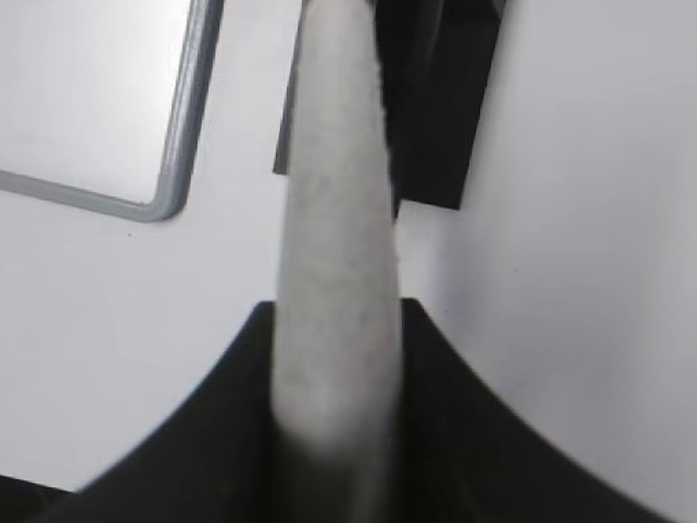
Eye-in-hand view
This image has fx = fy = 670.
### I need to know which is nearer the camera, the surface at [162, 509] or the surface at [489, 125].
surface at [162, 509]

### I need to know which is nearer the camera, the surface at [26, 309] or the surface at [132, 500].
surface at [132, 500]

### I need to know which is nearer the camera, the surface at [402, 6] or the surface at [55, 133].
surface at [402, 6]

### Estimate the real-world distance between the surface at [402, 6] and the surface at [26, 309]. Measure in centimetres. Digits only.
22.8

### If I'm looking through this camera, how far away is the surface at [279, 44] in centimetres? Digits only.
26.7

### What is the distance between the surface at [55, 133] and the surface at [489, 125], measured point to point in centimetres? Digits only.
17.7

